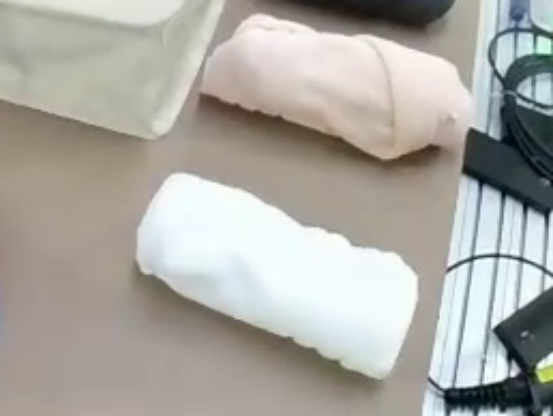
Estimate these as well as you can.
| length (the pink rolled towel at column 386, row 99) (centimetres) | 22.9 |
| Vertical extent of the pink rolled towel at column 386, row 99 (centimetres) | 8.9 |
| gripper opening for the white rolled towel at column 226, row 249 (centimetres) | 8.0 |
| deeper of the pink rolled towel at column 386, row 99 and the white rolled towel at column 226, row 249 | pink rolled towel |
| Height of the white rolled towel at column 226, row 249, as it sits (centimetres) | 8.0 |
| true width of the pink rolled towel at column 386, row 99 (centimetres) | 8.7 |
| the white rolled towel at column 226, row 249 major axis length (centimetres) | 20.6 |
